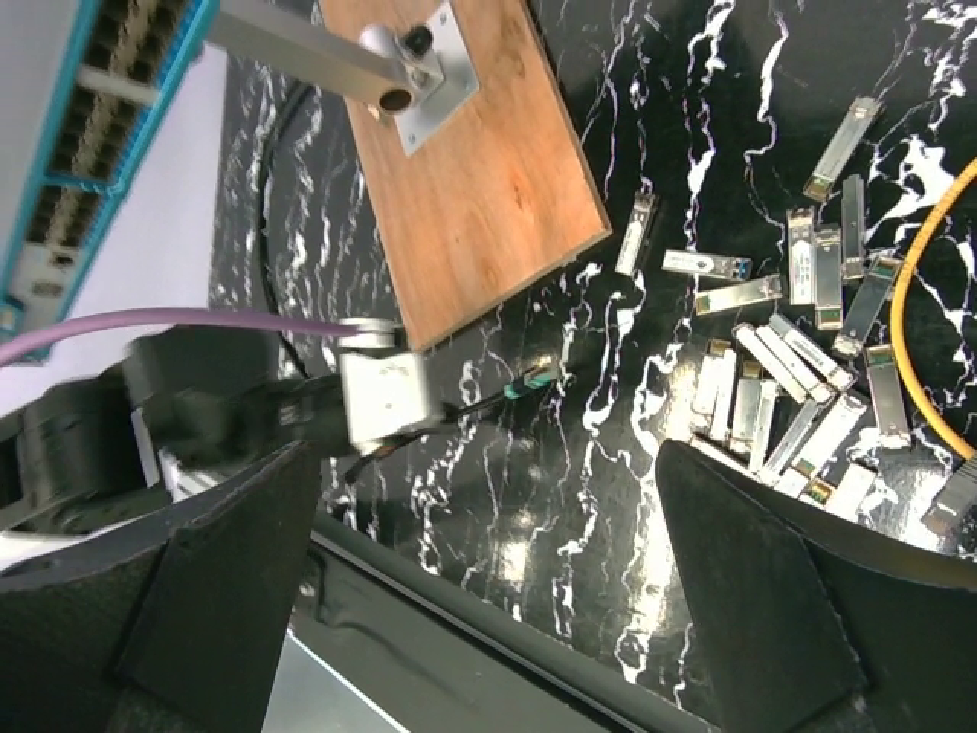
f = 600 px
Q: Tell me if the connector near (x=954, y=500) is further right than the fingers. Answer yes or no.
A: yes
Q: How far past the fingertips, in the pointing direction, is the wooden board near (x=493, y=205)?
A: 34.2 centimetres from the fingertips.
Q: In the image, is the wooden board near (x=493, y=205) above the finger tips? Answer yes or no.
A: Yes.
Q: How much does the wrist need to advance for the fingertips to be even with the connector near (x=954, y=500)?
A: 6.1 centimetres along the approach axis.
